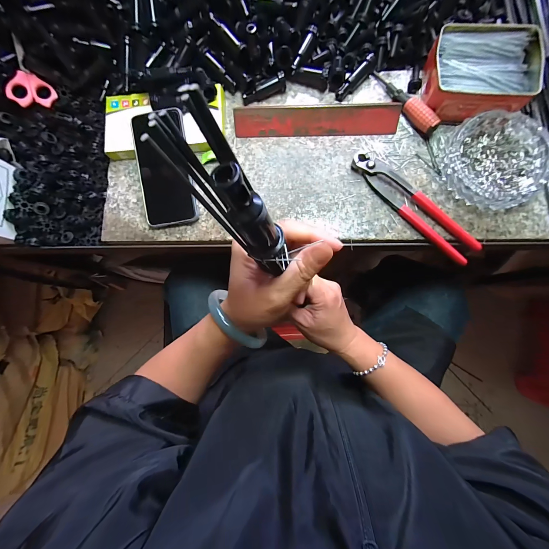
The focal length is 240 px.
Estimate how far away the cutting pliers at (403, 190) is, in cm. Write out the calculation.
Opposite edges: (352, 159), (467, 260)
True span across the view ≈ 20.5 cm
Span in the image = sqrt((467 - 352)^2 + (260 - 159)^2) = 153 px
Depth = focal length * true span / span in the image = 240 * 20.5 / 153 = 32.2 cm
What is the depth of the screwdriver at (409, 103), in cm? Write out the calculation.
Opposite edges: (373, 72), (434, 130)
True span across the view ≈ 11.9 cm
Span in the image = sqrt((434 - 373)^2 + (130 - 72)^2) = 84 px
Depth = focal length * true span / span in the image = 240 * 11.9 / 84 = 34.0 cm
